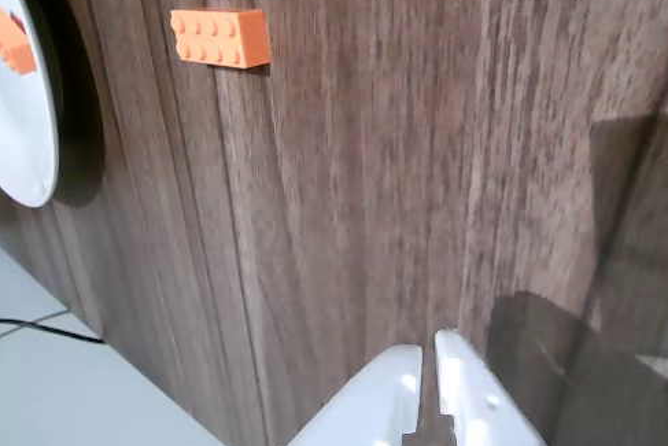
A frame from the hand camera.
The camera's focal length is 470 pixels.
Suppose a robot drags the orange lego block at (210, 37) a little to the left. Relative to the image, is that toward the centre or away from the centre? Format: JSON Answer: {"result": "away from the centre"}
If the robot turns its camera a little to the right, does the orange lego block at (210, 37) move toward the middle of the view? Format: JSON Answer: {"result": "no"}
